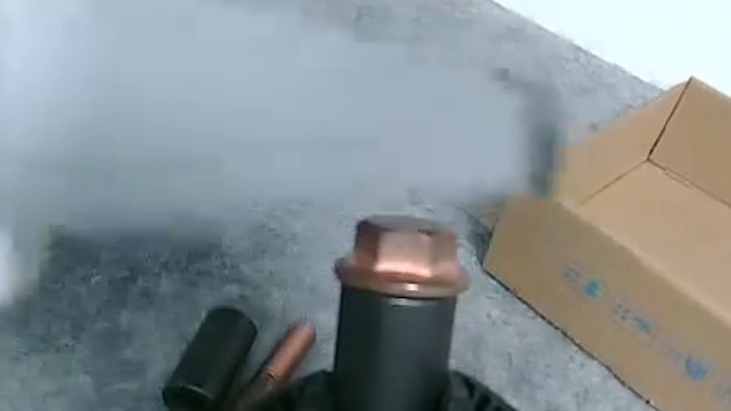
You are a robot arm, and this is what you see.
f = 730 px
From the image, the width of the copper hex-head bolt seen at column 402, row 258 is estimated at 17 millimetres.
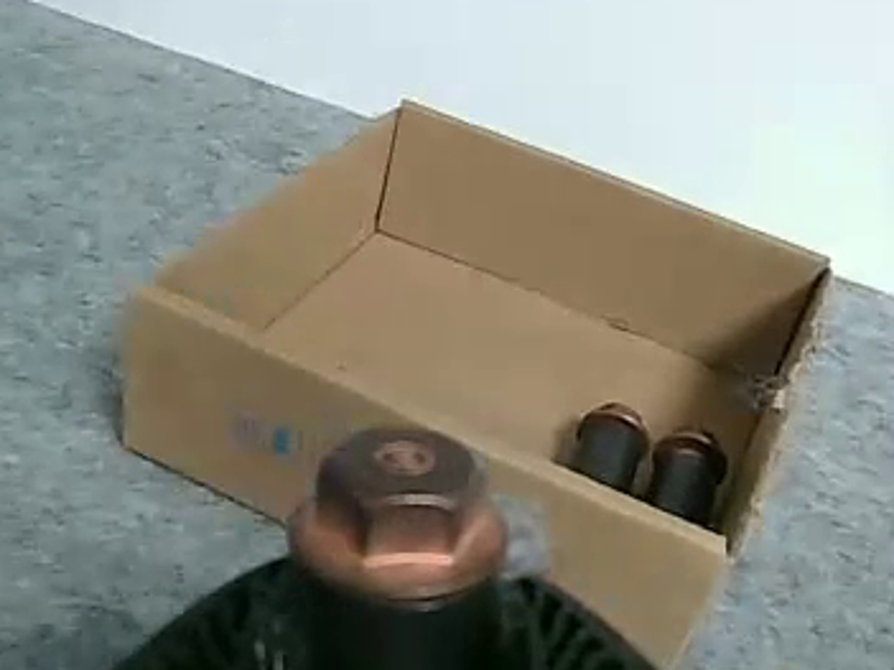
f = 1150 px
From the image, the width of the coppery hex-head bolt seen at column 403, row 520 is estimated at 20 millimetres.
